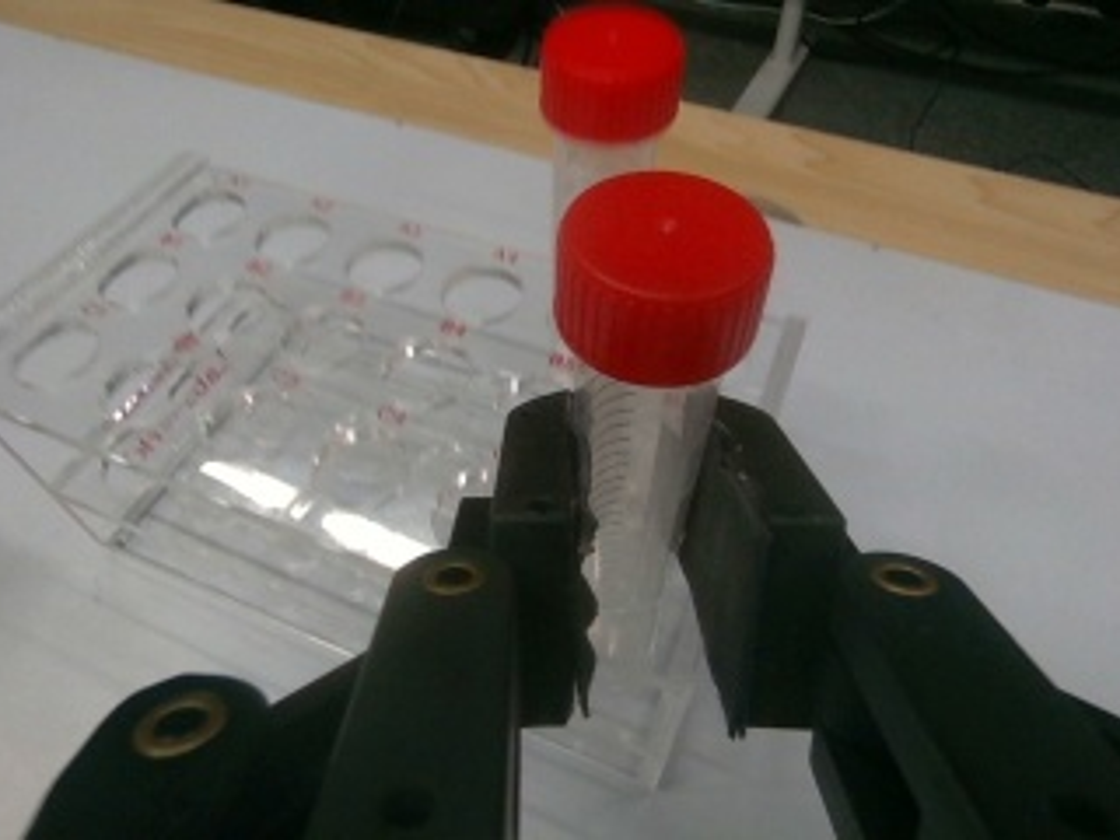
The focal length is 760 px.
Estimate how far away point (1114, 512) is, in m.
0.209
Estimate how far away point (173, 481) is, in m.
0.135
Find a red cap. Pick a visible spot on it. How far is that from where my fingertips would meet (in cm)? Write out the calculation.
Where the fingertips would meet: at (619, 463), depth ≈ 11.2 cm
Red cap: at (666, 257), depth ≈ 5.7 cm
Forward = object depth - fingertip depth = 5.7 - 11.2 = -5.5 cm
Right of the fingertips ≈ -0.1 cm
Down from the fingertips ≈ -1.9 cm
Straight-line distance = √(forward² + right² + down²) = √((-5.5)² + (-0.1)² + (-1.9)²) = 5.8 cm
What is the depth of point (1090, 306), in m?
0.256
